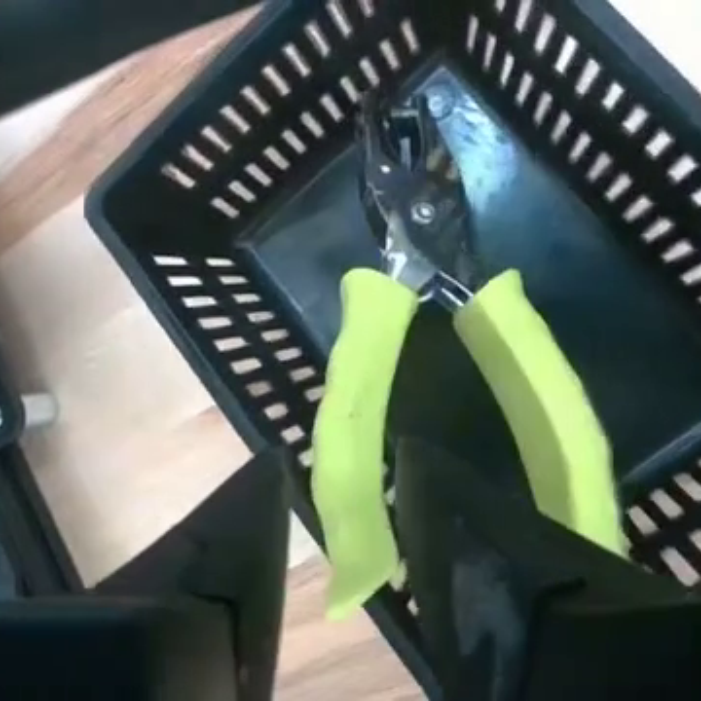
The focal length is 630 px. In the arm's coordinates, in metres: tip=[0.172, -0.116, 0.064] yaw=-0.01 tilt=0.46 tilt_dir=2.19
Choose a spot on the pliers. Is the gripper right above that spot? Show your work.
Pliers: pixel (368, 368)
Where the gripper would land: (370, 451)
Gap right in the image ≈ -0.001 m
Gap up in the image ≈ 0.017 m
Image right, in the arm's axes = (cos(yaw), sin(yaw)) = (cos(-0.01), sin(-0.01)) = (1.000, -0.010)
Image up, in the arm's axes = (-sin(yaw), cos(yaw)) = (0.010, 1.000)
Move = gap right * image right + gap up * image up = -0.001 * (1.000, -0.010) + 0.017 * (0.010, 1.000) = (-0.001, 0.017) m
Target = tip + move = (0.172, -0.116) + (-0.001, 0.017) = (0.171, -0.099) m
Distance to move = sqrt((-0.001)^2 + 0.017^2) = 0.017 m
Lined up (within 0.02 m)? 0.017 < 0.02, so yes
